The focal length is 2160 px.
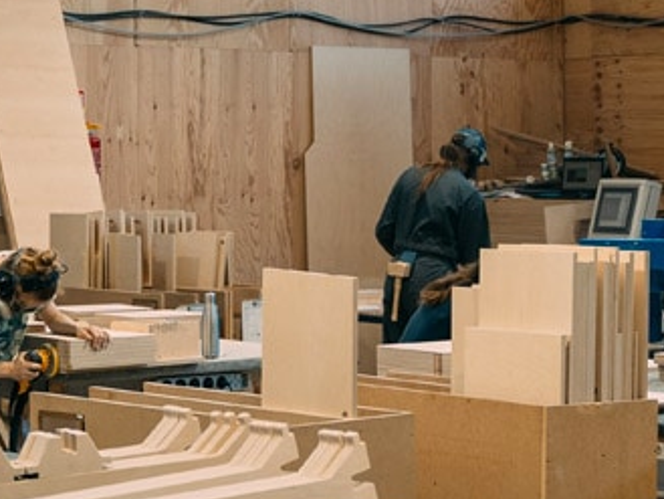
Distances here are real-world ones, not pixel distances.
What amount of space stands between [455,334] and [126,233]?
4.26 m

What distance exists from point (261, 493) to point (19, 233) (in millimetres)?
5690

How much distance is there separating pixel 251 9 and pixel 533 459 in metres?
6.79

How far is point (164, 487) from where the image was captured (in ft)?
12.2

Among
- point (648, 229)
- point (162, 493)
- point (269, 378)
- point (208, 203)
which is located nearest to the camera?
point (162, 493)

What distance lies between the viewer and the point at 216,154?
10.7 metres

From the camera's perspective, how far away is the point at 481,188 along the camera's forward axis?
435 inches

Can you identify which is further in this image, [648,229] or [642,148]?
[642,148]

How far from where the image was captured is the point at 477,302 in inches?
180

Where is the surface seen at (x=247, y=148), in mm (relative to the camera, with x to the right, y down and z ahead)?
(-420, -504, 10819)

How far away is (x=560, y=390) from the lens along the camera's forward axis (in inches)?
168

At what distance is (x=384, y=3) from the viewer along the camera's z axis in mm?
11252

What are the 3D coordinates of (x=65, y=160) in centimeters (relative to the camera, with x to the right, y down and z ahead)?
(-115, -39, 949)

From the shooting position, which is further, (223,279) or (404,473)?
(223,279)

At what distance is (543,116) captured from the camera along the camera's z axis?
11952mm

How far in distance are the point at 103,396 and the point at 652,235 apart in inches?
95.4

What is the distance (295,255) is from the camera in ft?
36.0

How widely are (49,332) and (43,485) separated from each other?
2717 mm

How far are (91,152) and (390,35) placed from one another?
2.08 m

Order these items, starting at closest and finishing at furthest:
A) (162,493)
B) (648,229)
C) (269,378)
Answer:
(162,493) < (269,378) < (648,229)

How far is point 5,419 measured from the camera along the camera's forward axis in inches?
256

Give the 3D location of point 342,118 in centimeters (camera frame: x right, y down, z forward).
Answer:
(5, -67, 1108)

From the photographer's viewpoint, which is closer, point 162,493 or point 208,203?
point 162,493
